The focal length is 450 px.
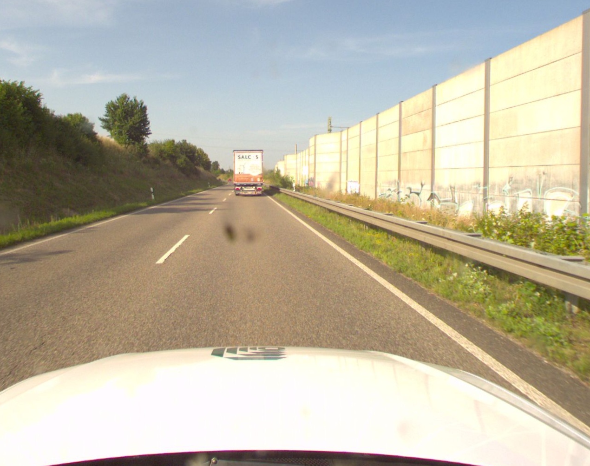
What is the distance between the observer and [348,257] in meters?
9.14

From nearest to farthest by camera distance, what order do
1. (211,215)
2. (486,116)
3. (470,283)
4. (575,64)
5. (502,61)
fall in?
(470,283) → (575,64) → (502,61) → (486,116) → (211,215)

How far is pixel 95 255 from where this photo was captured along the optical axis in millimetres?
9000

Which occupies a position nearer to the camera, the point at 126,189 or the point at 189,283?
the point at 189,283

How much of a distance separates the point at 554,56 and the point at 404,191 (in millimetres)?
13438

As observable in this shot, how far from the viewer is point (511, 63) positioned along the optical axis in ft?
52.1

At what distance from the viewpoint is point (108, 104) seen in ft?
172

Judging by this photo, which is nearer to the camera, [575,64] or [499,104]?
[575,64]

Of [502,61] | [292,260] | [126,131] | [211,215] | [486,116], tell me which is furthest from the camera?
[126,131]

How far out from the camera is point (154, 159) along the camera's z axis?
64.5 m

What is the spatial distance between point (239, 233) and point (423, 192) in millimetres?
13874

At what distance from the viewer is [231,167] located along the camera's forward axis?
3768 cm

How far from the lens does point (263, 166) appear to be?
125 feet

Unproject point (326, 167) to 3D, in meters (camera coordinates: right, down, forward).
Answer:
(3.01, -6.94, 47.74)

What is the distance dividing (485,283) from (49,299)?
19.5 feet

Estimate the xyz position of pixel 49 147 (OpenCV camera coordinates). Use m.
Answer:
(-16.24, -5.53, 27.53)

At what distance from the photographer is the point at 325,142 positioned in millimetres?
47622

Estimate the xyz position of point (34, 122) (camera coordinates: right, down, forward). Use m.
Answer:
(-16.18, -6.67, 25.53)

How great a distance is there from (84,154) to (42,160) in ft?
25.4

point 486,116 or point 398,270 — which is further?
point 486,116

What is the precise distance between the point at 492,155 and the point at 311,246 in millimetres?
10117

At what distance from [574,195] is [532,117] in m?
3.05

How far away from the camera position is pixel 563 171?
1370 cm
